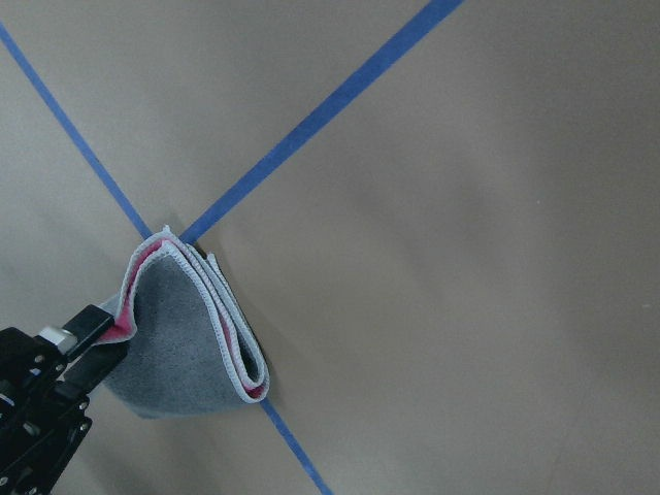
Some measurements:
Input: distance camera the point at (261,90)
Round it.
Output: about 11 in
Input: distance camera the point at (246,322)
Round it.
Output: about 13 in
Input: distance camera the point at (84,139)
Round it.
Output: about 13 in
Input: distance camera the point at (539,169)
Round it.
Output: about 9 in
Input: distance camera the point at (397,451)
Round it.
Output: about 12 in
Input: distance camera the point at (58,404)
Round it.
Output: about 11 in
